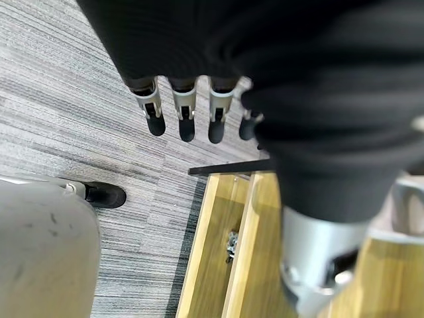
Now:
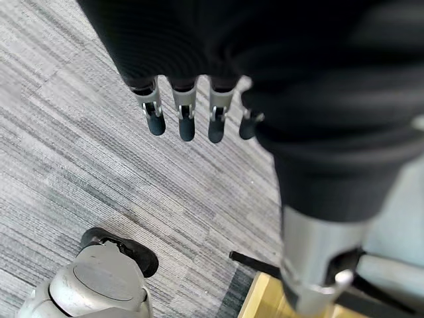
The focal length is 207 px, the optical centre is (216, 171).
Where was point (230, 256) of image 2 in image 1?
[188, 173]
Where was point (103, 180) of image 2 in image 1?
[46, 135]
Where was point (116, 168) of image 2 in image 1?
[55, 121]
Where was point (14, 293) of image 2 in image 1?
hidden
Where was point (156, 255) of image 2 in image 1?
[122, 188]
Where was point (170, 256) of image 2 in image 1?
[135, 185]
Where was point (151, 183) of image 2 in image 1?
[95, 128]
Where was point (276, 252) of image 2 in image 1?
[229, 161]
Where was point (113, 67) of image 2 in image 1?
[11, 17]
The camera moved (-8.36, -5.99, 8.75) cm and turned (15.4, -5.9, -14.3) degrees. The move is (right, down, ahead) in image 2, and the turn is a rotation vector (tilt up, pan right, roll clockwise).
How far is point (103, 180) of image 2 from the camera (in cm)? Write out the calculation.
Match in image 1: (46, 135)
Lens distortion: small
Without the rotation = (46, 135) rotated by (-15.4, 5.9, 14.3) degrees = (90, 157)
Shift in y = 157 − 180 = -23 px
Pixels from centre = 157 − 171 = -14 px
Depth = (focal length × move down − pixels from centre × move ahead) ÷ shift = (207 × (-5.99) − (-14) × 8.75) ÷ (-23) = (-1239.93 − (-122.5)) ÷ (-23) = -1117.43 ÷ (-23) = 48.6 cm
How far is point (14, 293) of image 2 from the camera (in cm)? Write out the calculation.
Match in image 1: hidden, so can't triangulate
Depth ≈ 39.5 cm
